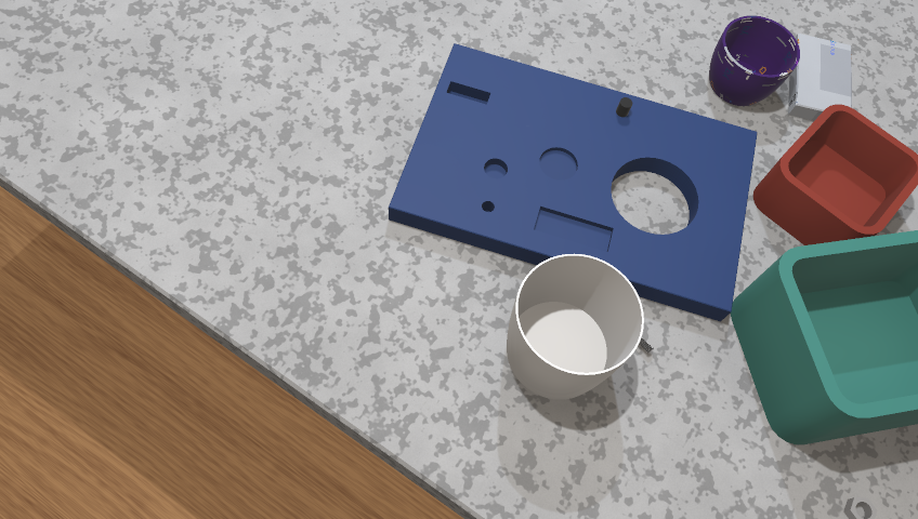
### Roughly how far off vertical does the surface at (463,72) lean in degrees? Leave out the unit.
90

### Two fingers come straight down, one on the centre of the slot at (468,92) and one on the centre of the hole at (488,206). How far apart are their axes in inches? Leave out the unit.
3.3

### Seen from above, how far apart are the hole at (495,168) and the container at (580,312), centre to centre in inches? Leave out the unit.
4.5

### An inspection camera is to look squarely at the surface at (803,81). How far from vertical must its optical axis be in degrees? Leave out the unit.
1

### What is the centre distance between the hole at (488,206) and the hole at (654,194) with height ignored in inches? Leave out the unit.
4.1

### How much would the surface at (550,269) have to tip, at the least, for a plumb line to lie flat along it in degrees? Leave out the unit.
1

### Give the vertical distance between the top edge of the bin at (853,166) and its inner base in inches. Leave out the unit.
1.3

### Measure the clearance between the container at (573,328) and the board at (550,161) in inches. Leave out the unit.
0.7

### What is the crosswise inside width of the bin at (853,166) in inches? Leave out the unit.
2.4

